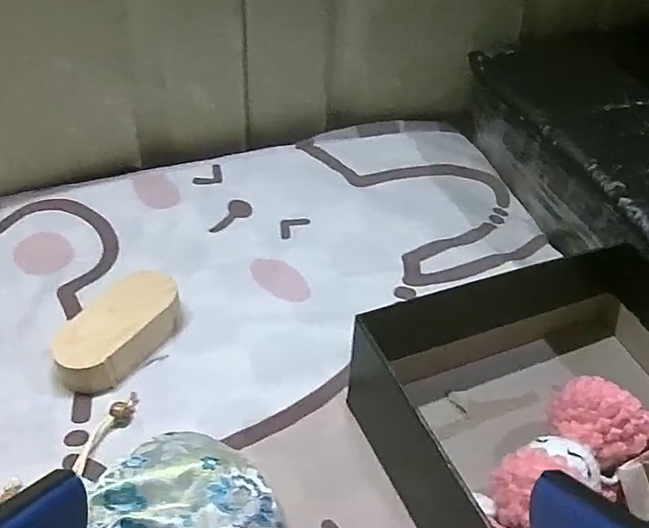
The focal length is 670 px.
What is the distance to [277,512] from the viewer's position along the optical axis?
308 millimetres

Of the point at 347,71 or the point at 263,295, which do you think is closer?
the point at 263,295

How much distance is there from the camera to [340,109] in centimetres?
56.5

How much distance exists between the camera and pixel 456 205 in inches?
20.15

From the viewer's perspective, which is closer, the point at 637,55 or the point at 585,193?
the point at 585,193

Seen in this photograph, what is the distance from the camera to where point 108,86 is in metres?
0.475

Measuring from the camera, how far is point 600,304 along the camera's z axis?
41.2 cm

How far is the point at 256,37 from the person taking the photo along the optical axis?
493mm

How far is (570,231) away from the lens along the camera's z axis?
0.462 m

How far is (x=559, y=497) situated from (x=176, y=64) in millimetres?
441

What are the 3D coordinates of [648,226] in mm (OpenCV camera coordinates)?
(208, -27, 397)

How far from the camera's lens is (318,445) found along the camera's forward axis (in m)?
0.347

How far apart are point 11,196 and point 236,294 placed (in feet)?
0.697

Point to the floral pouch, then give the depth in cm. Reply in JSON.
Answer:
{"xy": [180, 505], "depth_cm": 28.5}

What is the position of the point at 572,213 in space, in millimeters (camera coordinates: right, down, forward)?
(176, -38, 456)

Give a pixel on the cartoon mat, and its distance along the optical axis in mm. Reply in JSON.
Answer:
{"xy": [219, 239], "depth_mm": 470}

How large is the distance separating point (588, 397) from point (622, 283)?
117 millimetres

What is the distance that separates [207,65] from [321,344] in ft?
0.779

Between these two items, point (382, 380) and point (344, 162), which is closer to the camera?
point (382, 380)
